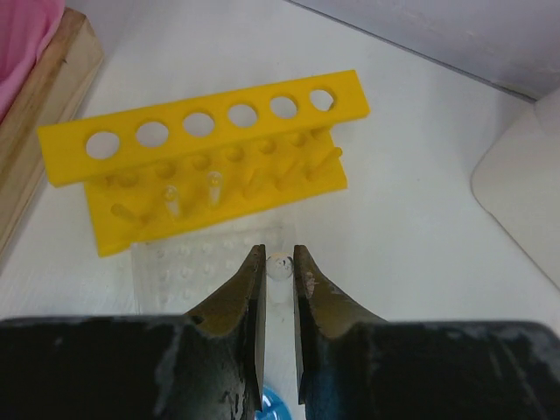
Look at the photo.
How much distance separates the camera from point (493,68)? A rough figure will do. Approx. 42 cm.
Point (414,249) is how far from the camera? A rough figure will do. Approx. 35 cm.
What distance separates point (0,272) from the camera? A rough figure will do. Approx. 27 cm.
